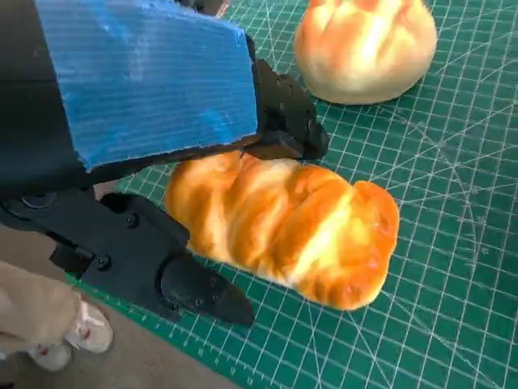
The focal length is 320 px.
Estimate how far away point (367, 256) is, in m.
0.12
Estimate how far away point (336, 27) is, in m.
0.17
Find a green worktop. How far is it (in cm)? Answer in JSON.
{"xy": [453, 268], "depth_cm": 14.9}
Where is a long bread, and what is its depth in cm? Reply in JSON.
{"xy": [283, 228], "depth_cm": 13.2}
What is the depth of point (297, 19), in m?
0.24
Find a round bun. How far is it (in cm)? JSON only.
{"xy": [364, 49], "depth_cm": 16.2}
